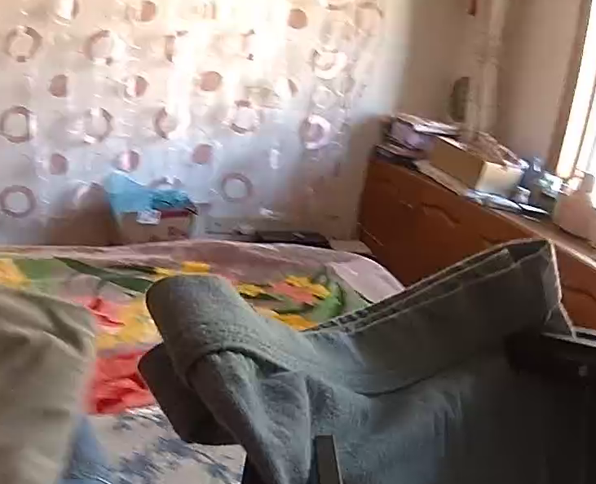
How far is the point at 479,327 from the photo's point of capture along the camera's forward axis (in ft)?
0.595

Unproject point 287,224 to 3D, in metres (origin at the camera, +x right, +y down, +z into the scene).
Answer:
(-0.047, -0.079, 2.257)

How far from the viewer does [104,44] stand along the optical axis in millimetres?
1712

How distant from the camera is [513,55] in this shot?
6.637ft

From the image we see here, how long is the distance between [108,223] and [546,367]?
196.1 centimetres

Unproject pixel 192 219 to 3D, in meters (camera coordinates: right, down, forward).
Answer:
(-0.401, -0.092, 1.914)

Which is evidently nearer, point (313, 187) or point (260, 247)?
point (260, 247)

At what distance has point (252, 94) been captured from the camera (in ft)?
6.607

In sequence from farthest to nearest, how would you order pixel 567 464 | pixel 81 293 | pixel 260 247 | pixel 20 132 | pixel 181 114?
pixel 181 114
pixel 20 132
pixel 260 247
pixel 81 293
pixel 567 464

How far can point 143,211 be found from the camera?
183.8 cm

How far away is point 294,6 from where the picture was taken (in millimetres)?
1940

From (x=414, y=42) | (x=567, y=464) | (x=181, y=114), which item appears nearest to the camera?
(x=567, y=464)

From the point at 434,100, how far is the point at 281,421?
2.461 metres

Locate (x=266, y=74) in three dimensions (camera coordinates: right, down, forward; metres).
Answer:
(-0.128, -0.696, 2.004)

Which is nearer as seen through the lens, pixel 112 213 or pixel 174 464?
pixel 174 464

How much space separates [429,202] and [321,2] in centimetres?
95.6

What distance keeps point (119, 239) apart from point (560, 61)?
1.905 m

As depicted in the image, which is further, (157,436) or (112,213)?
(112,213)

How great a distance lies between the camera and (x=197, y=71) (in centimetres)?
190.2

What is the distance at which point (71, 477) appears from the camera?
20.3cm

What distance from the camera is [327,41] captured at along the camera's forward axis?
204.3 centimetres

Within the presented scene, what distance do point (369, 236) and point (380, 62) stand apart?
32.12 inches

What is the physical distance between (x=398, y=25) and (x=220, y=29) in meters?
0.815
